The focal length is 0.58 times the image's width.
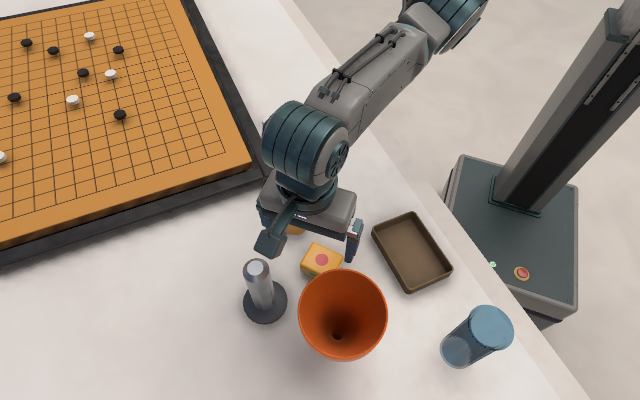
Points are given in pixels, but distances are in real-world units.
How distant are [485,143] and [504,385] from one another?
152.8 centimetres

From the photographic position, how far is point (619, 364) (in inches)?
51.74

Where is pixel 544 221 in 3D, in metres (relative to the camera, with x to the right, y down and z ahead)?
(0.782, 0.075, 1.325)

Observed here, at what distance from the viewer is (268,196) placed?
17.73 inches

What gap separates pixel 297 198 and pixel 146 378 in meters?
0.37

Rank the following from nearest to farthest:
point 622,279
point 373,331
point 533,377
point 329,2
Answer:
point 373,331, point 533,377, point 622,279, point 329,2

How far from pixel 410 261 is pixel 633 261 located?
141.5 cm

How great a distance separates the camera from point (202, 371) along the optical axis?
56.0cm

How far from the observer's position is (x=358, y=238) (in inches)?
18.64

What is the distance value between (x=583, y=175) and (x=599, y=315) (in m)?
0.68

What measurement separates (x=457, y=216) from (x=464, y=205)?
0.188 ft

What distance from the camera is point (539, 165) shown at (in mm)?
1163

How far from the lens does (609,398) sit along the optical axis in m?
1.25

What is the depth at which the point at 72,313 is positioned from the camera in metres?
0.60

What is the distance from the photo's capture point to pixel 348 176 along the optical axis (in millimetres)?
766

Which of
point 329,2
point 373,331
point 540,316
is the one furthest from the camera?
point 329,2

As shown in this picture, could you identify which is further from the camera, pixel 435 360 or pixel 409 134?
pixel 409 134

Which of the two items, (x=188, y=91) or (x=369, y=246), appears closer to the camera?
(x=369, y=246)

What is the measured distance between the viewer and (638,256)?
1.55 metres

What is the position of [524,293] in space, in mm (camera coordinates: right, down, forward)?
(635, 290, 1182)

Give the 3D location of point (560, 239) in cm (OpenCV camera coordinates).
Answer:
(81.3, 13.4, 128.7)

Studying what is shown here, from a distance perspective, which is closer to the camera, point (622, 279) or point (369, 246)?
point (369, 246)

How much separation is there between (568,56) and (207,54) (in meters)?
2.25
